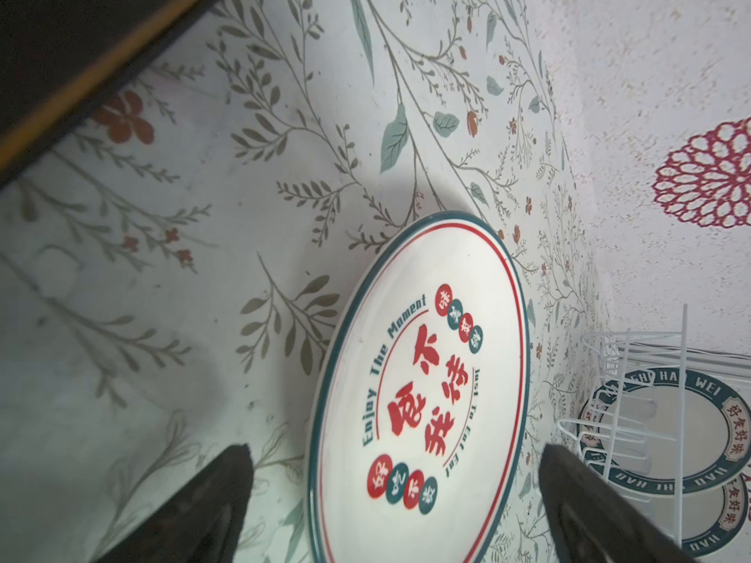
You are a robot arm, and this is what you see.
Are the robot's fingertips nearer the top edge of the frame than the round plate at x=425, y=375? No.
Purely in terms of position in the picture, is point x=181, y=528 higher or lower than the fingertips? Point x=181, y=528 is lower in the picture.
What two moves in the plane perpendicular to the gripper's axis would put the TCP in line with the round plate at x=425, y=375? The gripper should go 18 mm right and 44 mm down.
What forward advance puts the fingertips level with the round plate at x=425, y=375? 83 mm more.
